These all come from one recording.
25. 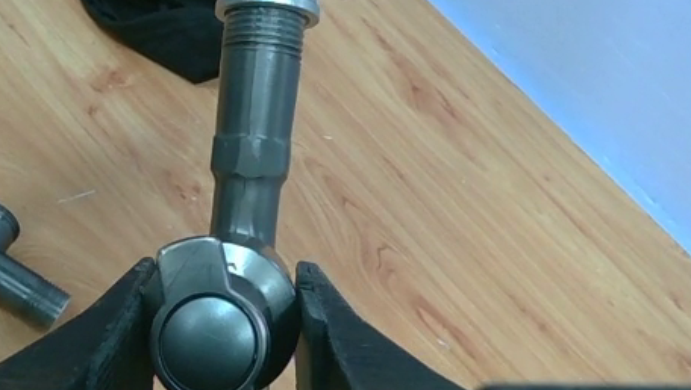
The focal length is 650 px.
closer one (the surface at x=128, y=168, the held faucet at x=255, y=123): held faucet at x=255, y=123
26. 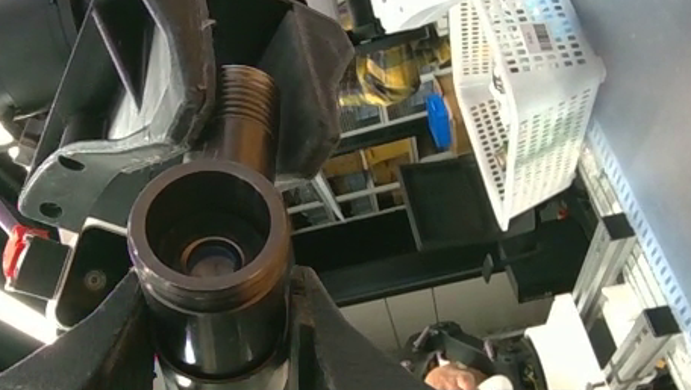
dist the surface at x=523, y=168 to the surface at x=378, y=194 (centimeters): 413.0
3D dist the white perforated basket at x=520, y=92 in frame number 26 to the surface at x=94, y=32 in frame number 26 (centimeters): 55.9
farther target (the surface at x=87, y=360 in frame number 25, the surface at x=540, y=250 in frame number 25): surface at x=540, y=250 in frame number 25
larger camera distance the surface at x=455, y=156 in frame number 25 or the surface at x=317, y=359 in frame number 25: surface at x=455, y=156 in frame number 25
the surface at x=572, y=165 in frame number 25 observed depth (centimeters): 65.4
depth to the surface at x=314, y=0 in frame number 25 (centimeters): 15.6
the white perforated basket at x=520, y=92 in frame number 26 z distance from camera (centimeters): 68.0
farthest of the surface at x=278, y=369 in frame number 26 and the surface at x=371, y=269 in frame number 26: surface at x=371, y=269 in frame number 26
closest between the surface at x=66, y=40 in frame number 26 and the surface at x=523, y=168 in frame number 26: surface at x=66, y=40 in frame number 26
